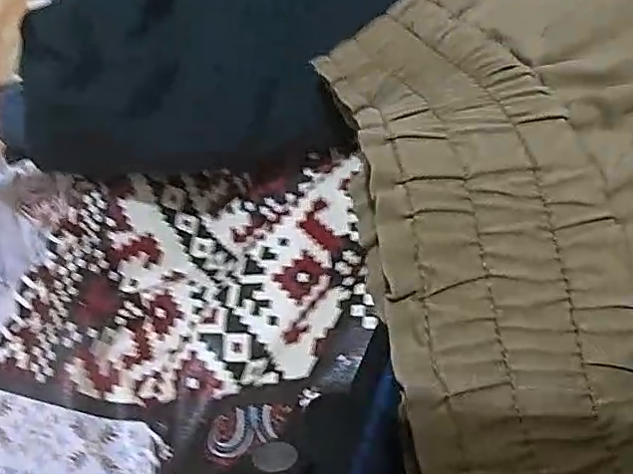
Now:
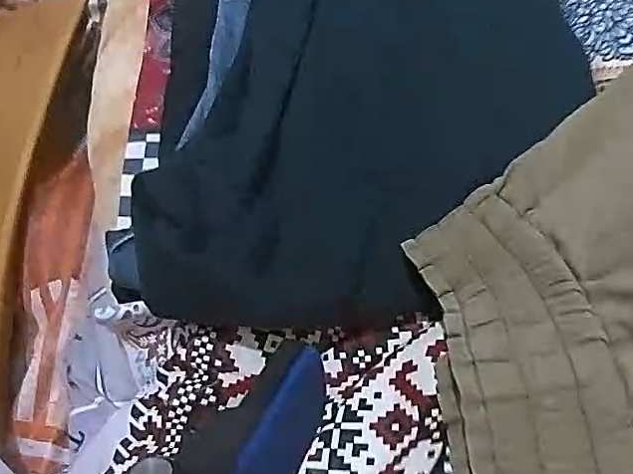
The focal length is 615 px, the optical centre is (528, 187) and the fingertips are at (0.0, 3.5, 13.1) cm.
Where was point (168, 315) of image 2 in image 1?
[57, 169]
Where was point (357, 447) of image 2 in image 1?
[257, 304]
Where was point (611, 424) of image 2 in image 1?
[581, 224]
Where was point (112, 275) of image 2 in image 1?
[1, 135]
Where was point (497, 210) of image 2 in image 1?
[427, 14]
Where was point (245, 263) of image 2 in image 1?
[138, 98]
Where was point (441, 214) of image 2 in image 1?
[358, 27]
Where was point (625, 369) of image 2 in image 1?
[597, 157]
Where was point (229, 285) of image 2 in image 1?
[120, 126]
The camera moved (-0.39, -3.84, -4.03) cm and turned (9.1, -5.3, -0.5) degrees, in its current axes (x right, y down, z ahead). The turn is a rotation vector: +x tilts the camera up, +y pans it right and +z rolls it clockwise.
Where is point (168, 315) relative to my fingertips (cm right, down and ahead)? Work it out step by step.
Same point in image 1: (57, 169)
Lens distortion: too large to triangulate
Estimated depth ≈ 25.5 cm
Right of the camera ≈ -17.3 cm
Down from the camera ≈ 6.2 cm
Offset = (right, down, depth) - fingertips = (-17.3, 6.2, 25.5) - (0.0, 3.5, 13.1) = (-17.3, 2.7, 12.4) cm
Between the fingers? no
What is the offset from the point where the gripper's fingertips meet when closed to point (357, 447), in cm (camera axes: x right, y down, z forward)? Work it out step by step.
Same point in image 1: (257, 304)
Lens distortion: noticeable, but triangulation still works here
With the camera's turn undone = (257, 304) rotated by (-9.1, 5.3, 0.5) degrees = (311, 401)
Parallax in x = 311 - 357 = -46 px
Pixels from centre = 311 - 528 = -217 px
Depth = (focal length × move right - pixels from centre × move ahead) / parallax = (615 × (-0.39) - (-217) × (-4.03)) / (-46) = (-239.85 - 874.51) / (-46) = -1114.36 / (-46) = 24.2 cm
Right of the camera ≈ -7.4 cm
Down from the camera ≈ 11.3 cm
Offset = (right, down, depth) - fingertips = (-7.4, 11.3, 24.2) - (0.0, 3.5, 13.1) = (-7.4, 7.8, 11.1) cm
Between the fingers? no
